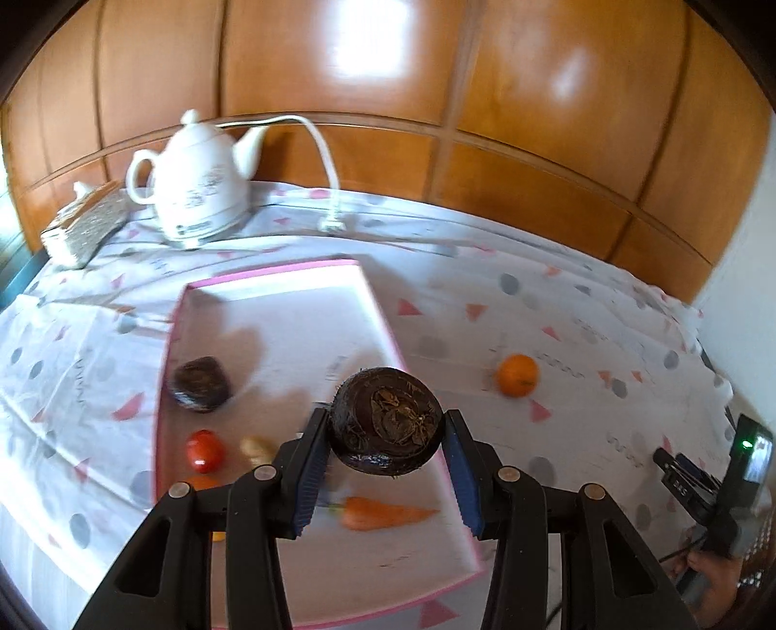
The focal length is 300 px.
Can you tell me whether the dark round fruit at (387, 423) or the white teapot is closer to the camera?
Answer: the dark round fruit
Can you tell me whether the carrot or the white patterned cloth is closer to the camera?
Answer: the carrot
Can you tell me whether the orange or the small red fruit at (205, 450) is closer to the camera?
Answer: the small red fruit
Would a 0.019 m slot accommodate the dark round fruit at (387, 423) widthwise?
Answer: nope
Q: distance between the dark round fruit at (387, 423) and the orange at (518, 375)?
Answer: roughly 0.178 m
